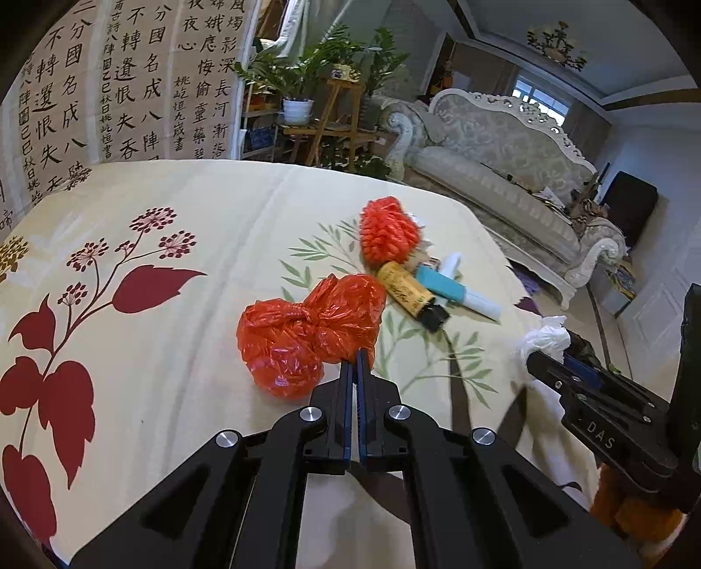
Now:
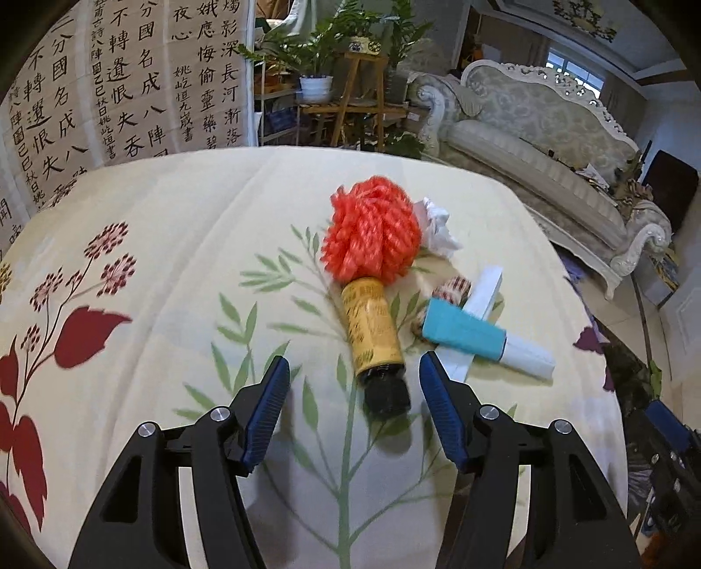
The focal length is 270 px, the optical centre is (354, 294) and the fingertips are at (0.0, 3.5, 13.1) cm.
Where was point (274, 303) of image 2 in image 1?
[320, 266]
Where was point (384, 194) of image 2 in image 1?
[396, 208]
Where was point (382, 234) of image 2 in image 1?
[402, 234]
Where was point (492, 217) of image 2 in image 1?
[454, 228]
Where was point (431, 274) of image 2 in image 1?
[415, 258]
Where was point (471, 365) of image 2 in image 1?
[446, 306]
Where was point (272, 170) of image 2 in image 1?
[293, 183]
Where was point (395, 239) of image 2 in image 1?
[408, 238]
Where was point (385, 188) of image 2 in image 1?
[396, 205]
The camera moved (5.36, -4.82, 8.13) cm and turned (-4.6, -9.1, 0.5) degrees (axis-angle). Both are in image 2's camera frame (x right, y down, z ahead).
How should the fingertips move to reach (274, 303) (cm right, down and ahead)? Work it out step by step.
Same point in image 1: (320, 266)
Lens distortion: small
Corrected for the turn = (320, 266) rotated by (4.6, 9.1, -0.5) degrees = (363, 244)
Shift in x = 363 - 274 = 89 px
Pixels from centre = 363 - 354 = 9 px
Depth = (focal length * move right - pixels from centre * move ahead) / shift = (270 * 5.36 - 9 * 8.13) / 89 = (1447.2 - 73.17) / 89 = 1374.03 / 89 = 15.4 cm
Right of the camera = (x - centre x) * depth / focal length = (274 - 354) * 15.4 / 270 = -4.6 cm
Down from the camera = (y - centre y) * depth / focal length = (303 - 294) * 15.4 / 270 = 0.5 cm
From the fingertips = (right, down, depth) - fingertips = (-4.6, 0.5, 15.4) - (0.0, 3.5, 13.1) = (-4.6, -3.0, 2.3) cm
Is that point where the fingertips would close? no
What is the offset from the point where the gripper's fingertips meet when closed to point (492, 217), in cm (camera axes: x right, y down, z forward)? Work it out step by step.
Same point in image 1: (454, 228)
Lens distortion: too large to triangulate
Depth by eye: about 24.5 cm
Right of the camera: about 14.4 cm
Down from the camera: about -8.0 cm
From the fingertips = (right, down, depth) - fingertips = (14.4, -8.0, 24.5) - (0.0, 3.5, 13.1) = (14.4, -11.5, 11.4) cm
Is that point where the fingertips would close? no
